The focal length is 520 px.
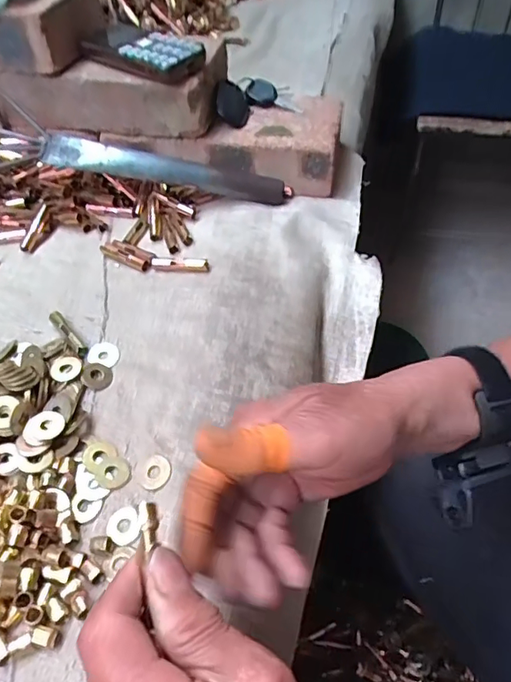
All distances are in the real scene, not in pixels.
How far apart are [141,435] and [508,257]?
1089mm

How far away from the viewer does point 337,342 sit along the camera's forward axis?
0.42 m

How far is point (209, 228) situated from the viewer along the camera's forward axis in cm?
46.2

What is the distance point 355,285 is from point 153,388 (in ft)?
0.64

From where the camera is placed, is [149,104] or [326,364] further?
[149,104]

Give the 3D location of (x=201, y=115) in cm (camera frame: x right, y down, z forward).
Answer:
(-4.8, -20.0, 46.1)

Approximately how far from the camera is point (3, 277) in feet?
1.44

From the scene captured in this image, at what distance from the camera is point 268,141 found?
47.2 centimetres

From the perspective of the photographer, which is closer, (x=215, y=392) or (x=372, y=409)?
(x=372, y=409)

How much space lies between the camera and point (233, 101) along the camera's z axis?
0.50 m

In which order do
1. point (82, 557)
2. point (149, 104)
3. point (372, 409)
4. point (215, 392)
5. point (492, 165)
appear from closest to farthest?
point (372, 409), point (82, 557), point (215, 392), point (149, 104), point (492, 165)

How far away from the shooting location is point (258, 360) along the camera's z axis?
1.222ft

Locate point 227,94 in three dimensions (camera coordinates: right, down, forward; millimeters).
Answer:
(-27, -234, 494)

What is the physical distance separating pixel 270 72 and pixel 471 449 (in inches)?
21.74

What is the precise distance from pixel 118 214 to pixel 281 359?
0.738 ft

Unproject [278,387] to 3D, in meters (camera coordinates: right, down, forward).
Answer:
(0.016, 0.032, 0.361)

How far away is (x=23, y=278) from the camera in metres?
0.44

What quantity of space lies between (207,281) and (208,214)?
0.09m

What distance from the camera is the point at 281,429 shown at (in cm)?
24.0

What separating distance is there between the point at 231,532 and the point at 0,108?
0.46 m

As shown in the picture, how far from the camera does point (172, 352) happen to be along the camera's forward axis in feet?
1.25

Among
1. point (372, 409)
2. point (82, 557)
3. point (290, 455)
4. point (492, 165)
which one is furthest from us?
point (492, 165)
